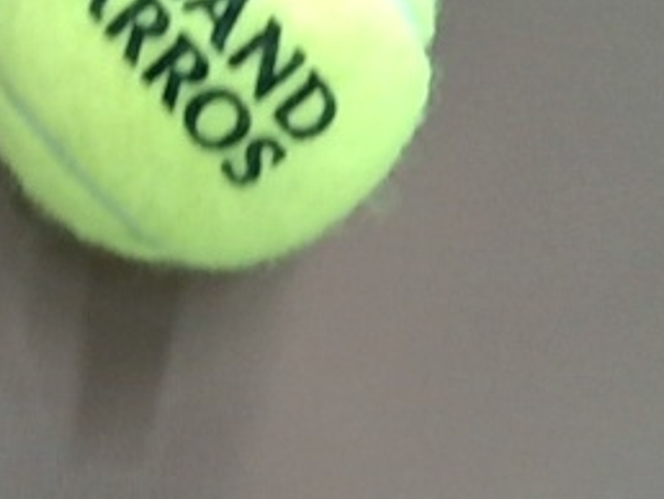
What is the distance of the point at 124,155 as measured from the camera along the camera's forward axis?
127 millimetres

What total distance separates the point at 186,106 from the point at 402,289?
0.301 ft

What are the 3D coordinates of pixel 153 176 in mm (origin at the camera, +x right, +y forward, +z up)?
(-23, 129, 10)

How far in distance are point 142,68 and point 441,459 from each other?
0.12 m

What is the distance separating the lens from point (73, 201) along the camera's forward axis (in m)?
0.14

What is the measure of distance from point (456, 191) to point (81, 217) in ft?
0.29

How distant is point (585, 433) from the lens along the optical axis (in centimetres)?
23.0

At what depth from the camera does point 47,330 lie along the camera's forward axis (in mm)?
178

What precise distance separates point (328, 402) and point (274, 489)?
0.02m

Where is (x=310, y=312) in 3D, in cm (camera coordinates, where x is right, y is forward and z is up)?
(-0.5, 19.8, -1.2)

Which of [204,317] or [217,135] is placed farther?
[204,317]

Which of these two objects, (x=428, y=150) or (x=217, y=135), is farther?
(x=428, y=150)

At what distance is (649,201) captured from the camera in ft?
0.74

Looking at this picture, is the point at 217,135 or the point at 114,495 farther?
the point at 114,495

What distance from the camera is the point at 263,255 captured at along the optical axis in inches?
5.70

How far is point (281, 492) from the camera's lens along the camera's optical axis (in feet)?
0.67

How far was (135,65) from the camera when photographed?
4.78 inches

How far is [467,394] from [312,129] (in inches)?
4.04

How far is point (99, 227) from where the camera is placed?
13.9 cm

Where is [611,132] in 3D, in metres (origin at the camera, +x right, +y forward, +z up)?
(0.056, 0.217, 0.024)

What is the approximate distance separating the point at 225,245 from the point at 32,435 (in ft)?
0.23
